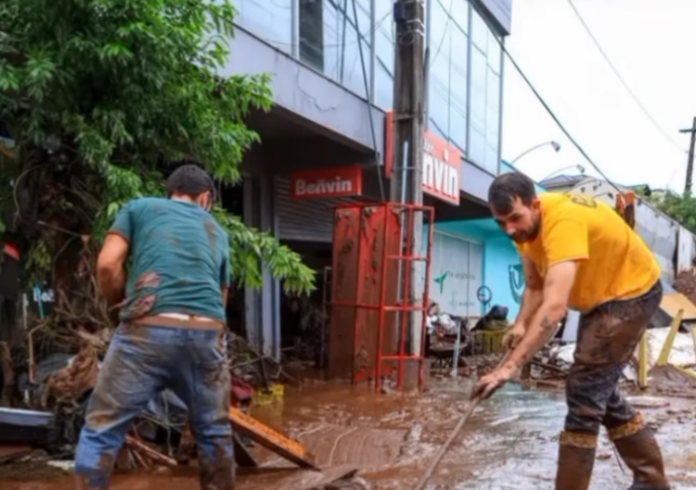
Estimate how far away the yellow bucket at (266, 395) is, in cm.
756.8
